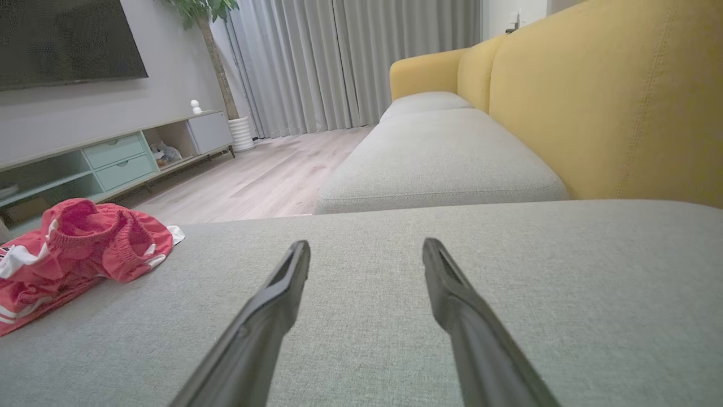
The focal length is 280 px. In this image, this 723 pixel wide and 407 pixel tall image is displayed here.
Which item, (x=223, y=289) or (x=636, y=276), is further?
(x=223, y=289)

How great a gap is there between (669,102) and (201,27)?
3669mm

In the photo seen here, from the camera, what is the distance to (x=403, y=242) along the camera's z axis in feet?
1.083

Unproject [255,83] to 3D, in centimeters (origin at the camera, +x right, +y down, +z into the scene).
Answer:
(-139.3, -186.4, 361.6)

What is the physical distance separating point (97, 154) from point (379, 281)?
2.302 metres

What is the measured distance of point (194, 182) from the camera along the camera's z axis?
233.9 cm

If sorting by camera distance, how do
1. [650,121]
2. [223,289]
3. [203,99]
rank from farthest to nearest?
1. [203,99]
2. [650,121]
3. [223,289]

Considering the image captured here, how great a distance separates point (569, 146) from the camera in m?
0.615

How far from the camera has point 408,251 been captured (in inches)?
12.28

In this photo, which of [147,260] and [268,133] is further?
[268,133]

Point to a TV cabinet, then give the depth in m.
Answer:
[113, 158], 1.813 m

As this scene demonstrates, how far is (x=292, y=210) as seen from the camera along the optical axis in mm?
1489

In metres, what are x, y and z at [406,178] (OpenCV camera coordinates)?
(0.100, -0.107, 0.624)

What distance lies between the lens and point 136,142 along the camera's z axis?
1965 millimetres

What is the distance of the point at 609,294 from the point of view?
0.223 meters

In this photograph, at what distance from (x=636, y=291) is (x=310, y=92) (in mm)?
3879

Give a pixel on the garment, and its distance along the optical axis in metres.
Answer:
(73, 255), 0.314 metres

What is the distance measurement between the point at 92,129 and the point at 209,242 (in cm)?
245.3

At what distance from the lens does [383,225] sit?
387mm
